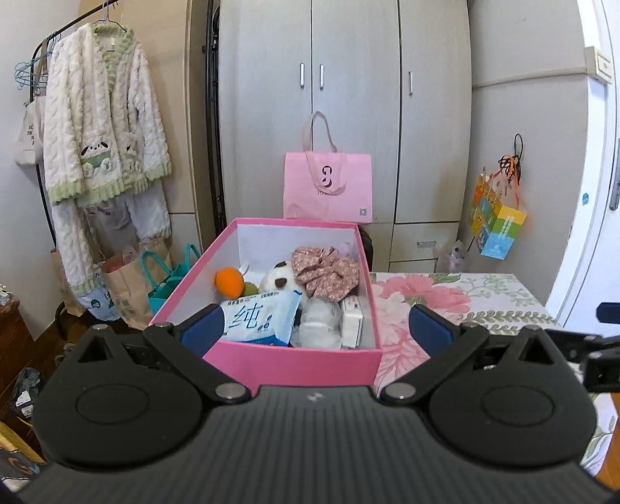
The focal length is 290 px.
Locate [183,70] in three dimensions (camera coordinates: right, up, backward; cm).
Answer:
(-54.0, 70.2, -97.4)

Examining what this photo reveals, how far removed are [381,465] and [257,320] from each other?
1.008 ft

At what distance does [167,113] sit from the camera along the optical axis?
1.040 metres

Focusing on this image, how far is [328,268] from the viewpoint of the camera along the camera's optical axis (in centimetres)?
39.0

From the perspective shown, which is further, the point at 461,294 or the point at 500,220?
the point at 500,220

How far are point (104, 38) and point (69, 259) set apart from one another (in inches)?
30.62

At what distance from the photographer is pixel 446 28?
2.883 feet

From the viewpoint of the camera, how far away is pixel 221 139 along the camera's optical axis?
1018mm

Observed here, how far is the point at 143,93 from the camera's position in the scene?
0.863 m

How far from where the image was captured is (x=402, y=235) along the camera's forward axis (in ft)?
4.073

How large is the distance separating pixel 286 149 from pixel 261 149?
94 mm

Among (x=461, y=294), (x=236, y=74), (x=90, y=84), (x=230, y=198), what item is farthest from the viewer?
(x=230, y=198)

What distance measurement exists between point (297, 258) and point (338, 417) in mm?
351

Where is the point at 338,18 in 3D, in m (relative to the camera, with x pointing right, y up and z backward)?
(0.095, 0.835, -0.861)

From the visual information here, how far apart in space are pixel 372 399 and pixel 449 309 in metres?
0.432

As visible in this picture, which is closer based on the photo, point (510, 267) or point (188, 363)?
point (188, 363)

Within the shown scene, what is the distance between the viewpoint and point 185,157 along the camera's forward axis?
1.129m

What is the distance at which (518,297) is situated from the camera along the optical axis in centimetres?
44.2

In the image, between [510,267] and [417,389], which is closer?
[417,389]

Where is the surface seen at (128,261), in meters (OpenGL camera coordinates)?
(-0.771, -0.094, -1.030)

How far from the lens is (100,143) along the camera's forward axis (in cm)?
70.6

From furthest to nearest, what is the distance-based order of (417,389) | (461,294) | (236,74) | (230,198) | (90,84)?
(230,198) > (236,74) > (90,84) > (461,294) > (417,389)

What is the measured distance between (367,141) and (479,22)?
0.816 metres
